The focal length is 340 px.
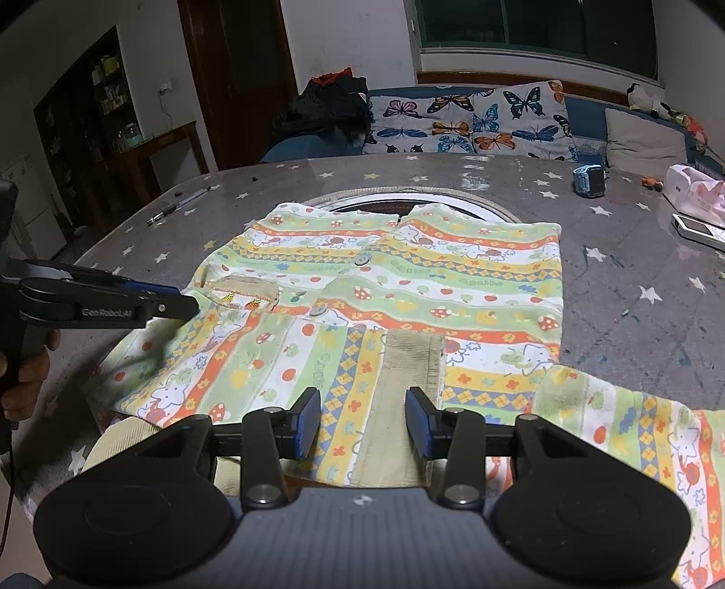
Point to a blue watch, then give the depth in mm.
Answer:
(589,179), 336 mm

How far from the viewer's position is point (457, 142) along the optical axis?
1.553m

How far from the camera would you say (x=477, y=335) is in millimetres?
203

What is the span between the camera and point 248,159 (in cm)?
234.0

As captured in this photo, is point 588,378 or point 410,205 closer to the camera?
point 588,378

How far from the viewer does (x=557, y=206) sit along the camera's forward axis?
335 mm

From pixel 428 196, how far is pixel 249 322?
27.6 centimetres

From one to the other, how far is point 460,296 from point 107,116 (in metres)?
3.942

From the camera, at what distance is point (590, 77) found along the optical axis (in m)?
1.548

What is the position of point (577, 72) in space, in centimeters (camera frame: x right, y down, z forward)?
(155.4, -174.0, 157.1)

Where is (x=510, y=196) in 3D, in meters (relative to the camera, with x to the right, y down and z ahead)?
(0.182, -0.144, 0.367)

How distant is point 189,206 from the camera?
0.527 meters

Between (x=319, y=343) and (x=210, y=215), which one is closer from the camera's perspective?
(x=319, y=343)

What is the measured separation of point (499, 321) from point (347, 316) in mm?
104

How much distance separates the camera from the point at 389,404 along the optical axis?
0.165 m

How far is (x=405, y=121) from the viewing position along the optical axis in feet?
5.312

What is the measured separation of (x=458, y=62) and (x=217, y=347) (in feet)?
8.419

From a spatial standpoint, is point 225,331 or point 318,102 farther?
point 318,102
